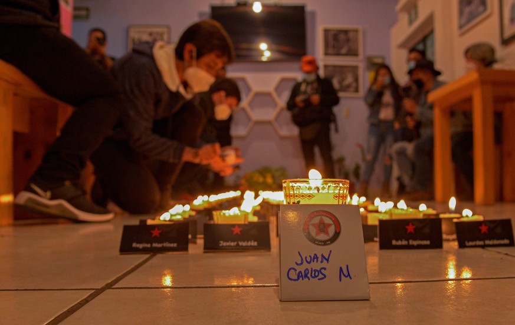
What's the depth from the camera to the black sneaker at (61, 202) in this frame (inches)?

The depth is 61.4 inches.

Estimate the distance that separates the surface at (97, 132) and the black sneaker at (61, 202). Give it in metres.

The distance is about 0.222 metres.

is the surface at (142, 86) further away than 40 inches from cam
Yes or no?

Yes.

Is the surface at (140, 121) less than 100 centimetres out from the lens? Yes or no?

No.

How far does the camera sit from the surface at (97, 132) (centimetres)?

Roughly 166.4 centimetres from the viewpoint.

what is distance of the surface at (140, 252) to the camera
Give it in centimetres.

Its depth is about 113.6 centimetres.

